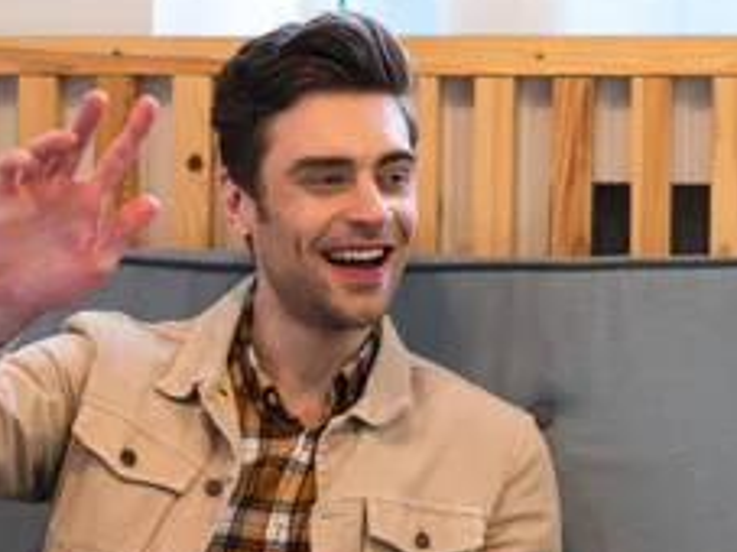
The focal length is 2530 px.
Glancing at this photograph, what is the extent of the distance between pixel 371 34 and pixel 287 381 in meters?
0.30

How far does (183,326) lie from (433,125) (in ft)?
1.29

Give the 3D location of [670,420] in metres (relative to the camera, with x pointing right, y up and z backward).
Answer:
(0.26, -0.12, -2.15)

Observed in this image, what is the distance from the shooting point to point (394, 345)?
7.04ft

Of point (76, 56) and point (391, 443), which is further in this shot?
point (76, 56)

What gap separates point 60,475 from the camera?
214cm

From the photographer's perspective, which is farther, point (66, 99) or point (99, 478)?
point (66, 99)

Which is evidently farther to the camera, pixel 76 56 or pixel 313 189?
pixel 76 56

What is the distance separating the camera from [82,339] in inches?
86.0

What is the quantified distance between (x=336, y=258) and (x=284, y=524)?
0.22 m

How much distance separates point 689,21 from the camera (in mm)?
2984

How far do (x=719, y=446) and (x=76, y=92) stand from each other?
0.80 meters

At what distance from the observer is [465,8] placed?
2686 mm

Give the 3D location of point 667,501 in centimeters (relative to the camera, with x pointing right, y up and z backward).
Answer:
(25, -19, -213)

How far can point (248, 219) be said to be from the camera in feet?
7.16

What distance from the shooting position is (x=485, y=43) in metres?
2.45

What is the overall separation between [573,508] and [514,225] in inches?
15.4

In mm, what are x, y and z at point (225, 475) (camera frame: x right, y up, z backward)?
(-118, -166, -2095)

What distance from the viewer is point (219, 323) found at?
2166 mm

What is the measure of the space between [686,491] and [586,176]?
41cm

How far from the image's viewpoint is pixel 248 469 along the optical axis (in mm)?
2115
